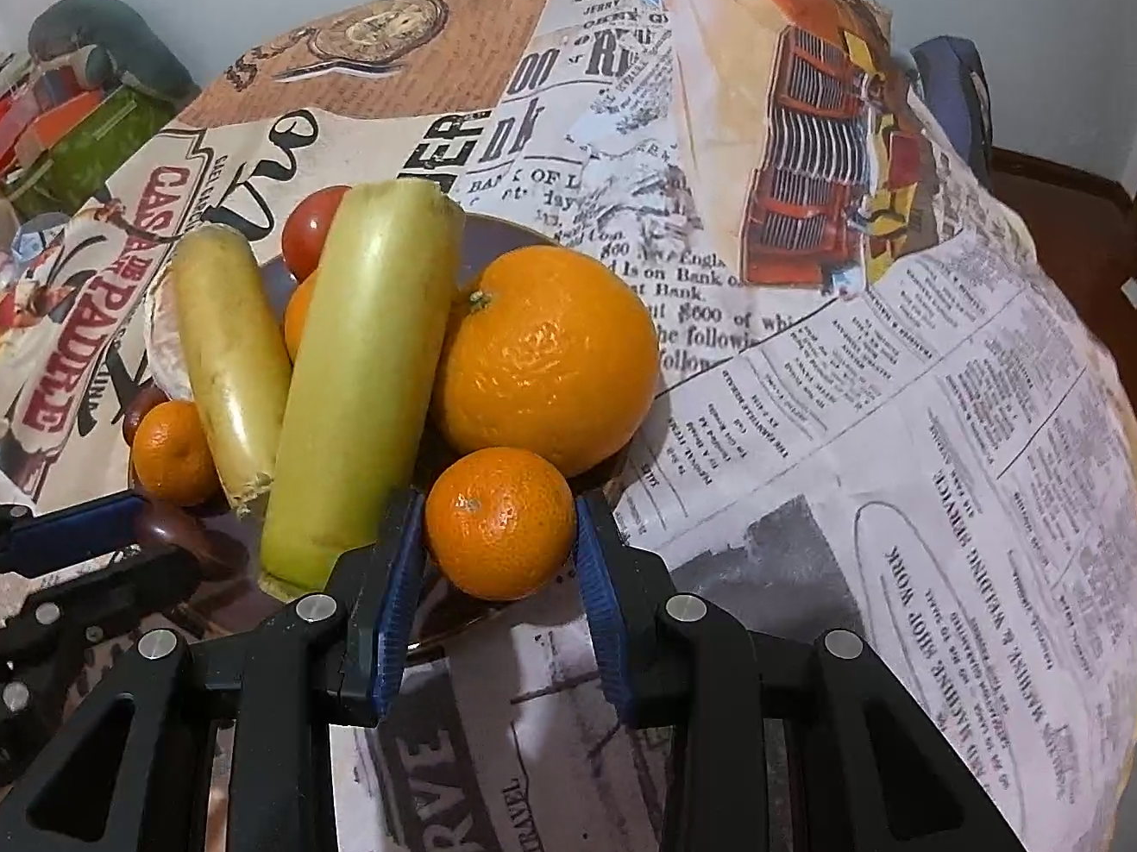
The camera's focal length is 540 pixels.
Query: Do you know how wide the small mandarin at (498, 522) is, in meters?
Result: About 0.03 m.
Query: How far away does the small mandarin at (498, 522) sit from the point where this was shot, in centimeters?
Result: About 10 cm.
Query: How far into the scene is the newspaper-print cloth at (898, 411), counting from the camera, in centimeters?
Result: About 14 cm.
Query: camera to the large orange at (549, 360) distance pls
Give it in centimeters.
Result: About 12 cm.
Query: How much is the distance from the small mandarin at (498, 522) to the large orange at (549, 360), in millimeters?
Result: About 40 mm.
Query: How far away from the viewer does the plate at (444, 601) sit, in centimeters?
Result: About 13 cm.
